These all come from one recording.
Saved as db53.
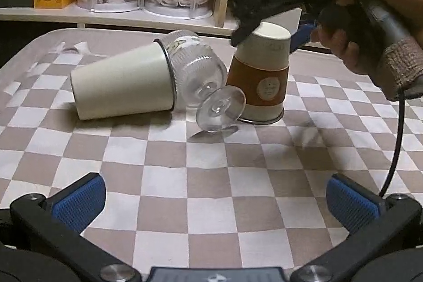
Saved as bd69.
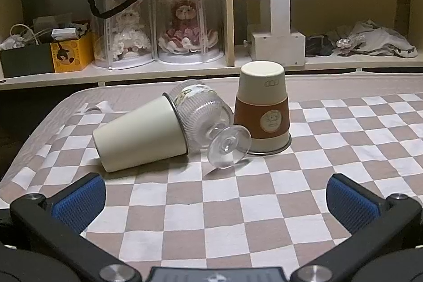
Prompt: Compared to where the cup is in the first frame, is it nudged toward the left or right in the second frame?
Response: right

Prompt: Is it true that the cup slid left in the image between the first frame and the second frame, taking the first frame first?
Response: no

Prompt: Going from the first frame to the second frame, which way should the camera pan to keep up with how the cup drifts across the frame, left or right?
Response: right

